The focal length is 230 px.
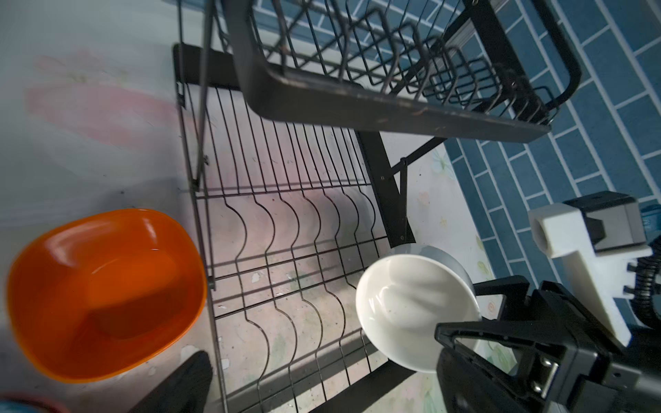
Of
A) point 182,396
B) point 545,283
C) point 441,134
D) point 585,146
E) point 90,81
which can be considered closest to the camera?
point 182,396

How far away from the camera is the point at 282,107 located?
7.7 cm

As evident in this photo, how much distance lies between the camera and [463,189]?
619 millimetres

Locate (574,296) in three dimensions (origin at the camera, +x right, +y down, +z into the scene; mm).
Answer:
(180, 50, 165)

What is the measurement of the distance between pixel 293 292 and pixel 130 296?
0.166 metres

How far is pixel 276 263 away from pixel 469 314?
21.3 centimetres

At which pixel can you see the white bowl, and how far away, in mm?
[411, 314], 247 mm

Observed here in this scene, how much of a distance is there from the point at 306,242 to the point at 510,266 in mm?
538

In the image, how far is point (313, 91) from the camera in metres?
0.074

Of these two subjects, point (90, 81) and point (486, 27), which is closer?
point (486, 27)

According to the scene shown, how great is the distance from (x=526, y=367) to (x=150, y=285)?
0.330m

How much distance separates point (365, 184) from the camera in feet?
1.344

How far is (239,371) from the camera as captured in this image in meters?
0.254

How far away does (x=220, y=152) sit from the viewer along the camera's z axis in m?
0.305

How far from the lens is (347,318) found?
327mm

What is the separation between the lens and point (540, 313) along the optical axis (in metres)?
0.183

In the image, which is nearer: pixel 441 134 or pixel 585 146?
pixel 441 134

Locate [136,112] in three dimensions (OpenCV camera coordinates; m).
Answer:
(-0.225, -0.124, 0.280)
